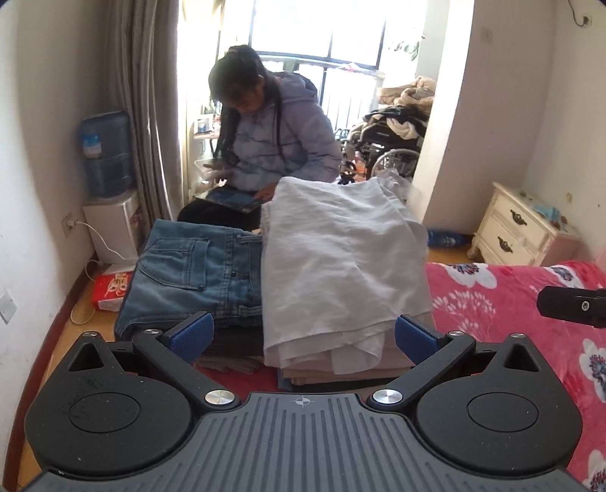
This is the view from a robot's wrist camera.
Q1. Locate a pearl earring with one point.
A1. I don't see a pearl earring.

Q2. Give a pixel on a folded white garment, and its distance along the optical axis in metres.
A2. (x=341, y=257), 0.3 m

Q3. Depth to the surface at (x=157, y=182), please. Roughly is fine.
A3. The camera's distance to the surface at (x=157, y=182) comes out to 1.2 m.

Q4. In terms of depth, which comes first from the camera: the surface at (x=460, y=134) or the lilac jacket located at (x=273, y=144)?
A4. Of the surface at (x=460, y=134) and the lilac jacket located at (x=273, y=144), the shallower in depth is the lilac jacket located at (x=273, y=144).

